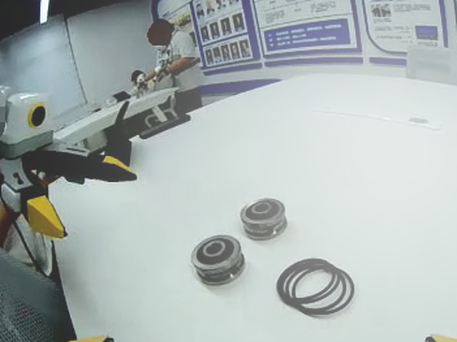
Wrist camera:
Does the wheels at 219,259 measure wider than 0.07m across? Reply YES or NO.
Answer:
NO
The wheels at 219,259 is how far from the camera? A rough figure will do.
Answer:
0.21m
